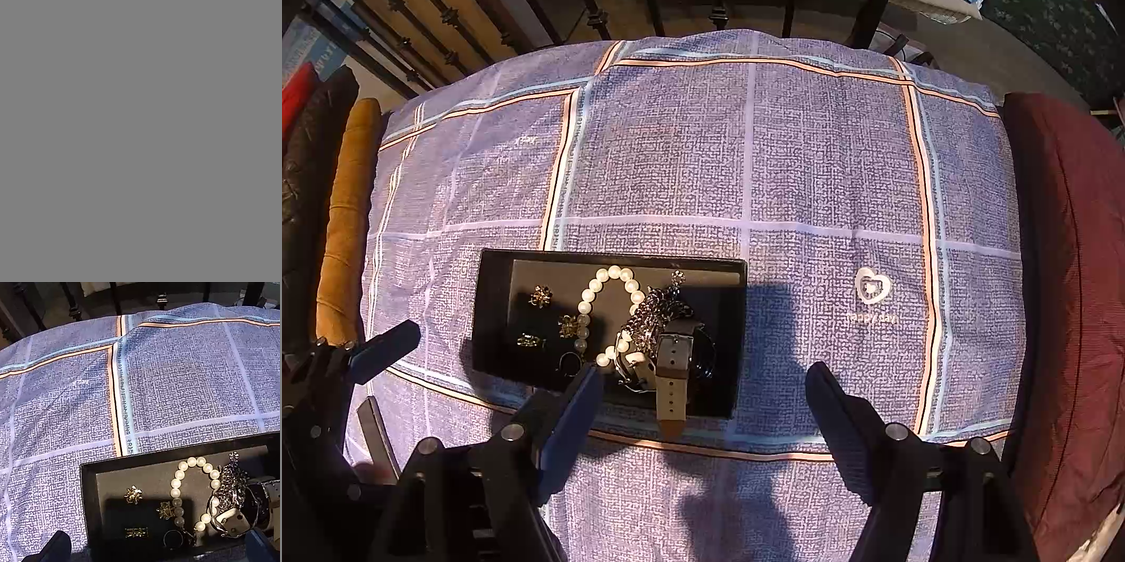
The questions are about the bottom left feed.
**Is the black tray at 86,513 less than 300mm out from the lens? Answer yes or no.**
yes

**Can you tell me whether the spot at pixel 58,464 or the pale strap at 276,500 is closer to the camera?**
The pale strap at 276,500 is closer.

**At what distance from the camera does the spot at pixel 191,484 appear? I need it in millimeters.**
It's roughly 213mm from the lens.

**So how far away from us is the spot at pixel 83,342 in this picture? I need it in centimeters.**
Roughly 31.4cm.

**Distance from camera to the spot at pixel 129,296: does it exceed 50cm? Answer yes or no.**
yes

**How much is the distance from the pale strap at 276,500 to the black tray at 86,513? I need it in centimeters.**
About 16.0cm.

